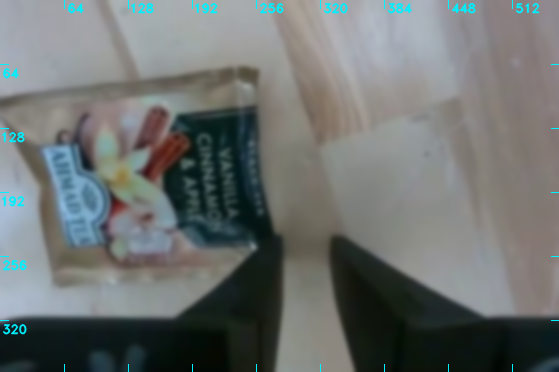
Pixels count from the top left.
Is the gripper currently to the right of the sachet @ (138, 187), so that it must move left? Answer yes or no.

yes

